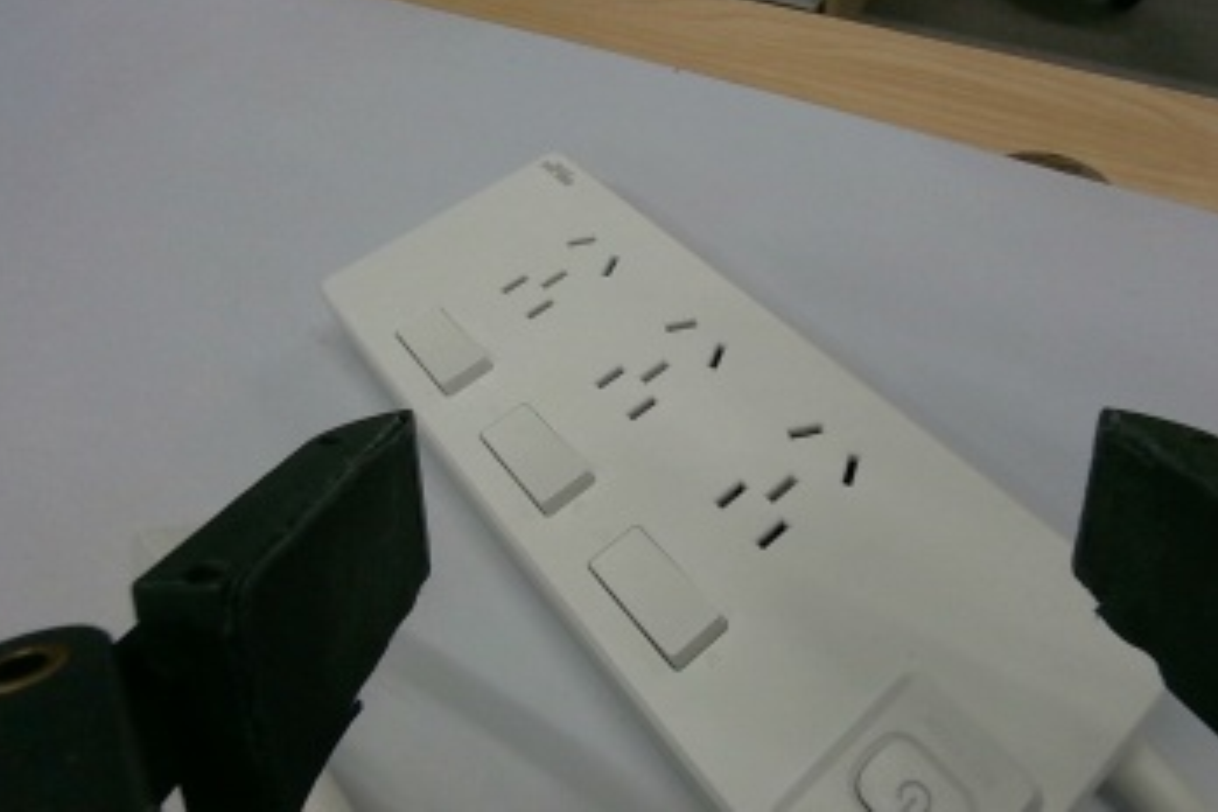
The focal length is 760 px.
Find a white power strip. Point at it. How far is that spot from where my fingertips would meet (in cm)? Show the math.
Where the fingertips would meet: at (745, 436), depth ≈ 11.2 cm
White power strip: at (698, 498), depth ≈ 16.4 cm
Forward = object depth - fingertip depth = 16.4 - 11.2 = 5.2 cm
Right of the fingertips ≈ -0.6 cm
Down from the fingertips ≈ 1.7 cm
Total distance = sqrt(forward^2 + right^2 + down^2) = sqrt(5.2^2 + (-0.6)^2 + 1.7^2) = 5.5 cm
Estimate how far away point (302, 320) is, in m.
0.24
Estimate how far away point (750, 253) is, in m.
0.24
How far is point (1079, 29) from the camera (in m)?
1.39
